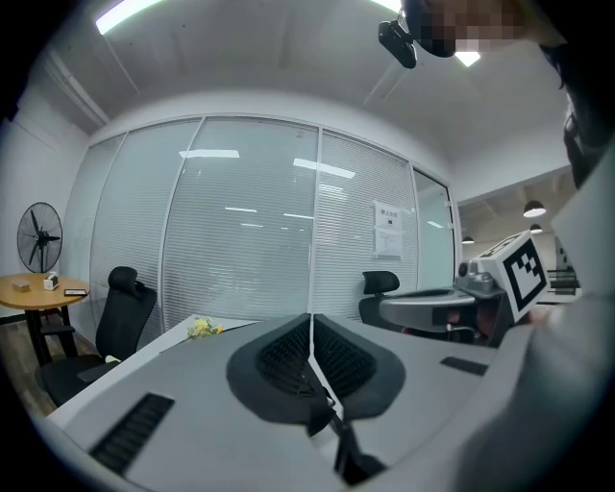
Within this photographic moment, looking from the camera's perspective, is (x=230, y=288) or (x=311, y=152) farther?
(x=311, y=152)

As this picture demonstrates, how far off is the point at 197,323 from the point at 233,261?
0.444 m

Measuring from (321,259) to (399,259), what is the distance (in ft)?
2.445

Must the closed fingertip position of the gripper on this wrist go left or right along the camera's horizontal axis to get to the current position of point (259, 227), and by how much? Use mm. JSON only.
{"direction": "left", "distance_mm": 346}

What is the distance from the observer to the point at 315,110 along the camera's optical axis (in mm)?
1144

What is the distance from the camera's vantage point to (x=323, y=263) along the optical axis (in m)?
1.027

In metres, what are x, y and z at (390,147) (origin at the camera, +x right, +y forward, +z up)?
(0.901, 1.307, 1.091)

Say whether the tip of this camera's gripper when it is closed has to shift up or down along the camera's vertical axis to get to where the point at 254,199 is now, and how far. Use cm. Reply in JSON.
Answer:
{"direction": "up", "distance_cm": 37.9}

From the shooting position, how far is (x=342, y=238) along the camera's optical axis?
42.51 inches

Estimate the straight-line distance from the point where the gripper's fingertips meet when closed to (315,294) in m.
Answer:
0.932

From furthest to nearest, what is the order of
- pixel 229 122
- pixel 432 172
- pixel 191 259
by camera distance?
1. pixel 432 172
2. pixel 229 122
3. pixel 191 259

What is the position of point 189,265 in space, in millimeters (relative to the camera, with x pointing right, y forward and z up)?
(-822, 826, -140)

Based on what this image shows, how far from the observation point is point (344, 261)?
1.065m

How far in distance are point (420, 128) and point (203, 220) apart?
2.939m

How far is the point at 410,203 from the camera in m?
1.297

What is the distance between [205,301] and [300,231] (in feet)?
2.721

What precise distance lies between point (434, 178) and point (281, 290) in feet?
7.475

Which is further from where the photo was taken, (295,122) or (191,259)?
(295,122)

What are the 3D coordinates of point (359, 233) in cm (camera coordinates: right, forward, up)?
(40.2, 111.9, 9.9)

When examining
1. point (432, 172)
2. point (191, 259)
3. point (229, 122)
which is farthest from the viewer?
point (432, 172)

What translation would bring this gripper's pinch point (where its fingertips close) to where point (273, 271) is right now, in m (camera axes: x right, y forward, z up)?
(-0.251, 0.840, -0.123)

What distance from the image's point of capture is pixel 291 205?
3.336 ft

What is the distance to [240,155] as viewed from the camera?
0.961m

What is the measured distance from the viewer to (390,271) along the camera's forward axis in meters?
1.156

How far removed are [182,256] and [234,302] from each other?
1.631 ft

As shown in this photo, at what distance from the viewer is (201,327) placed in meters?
0.534

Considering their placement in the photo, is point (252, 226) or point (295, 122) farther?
point (295, 122)
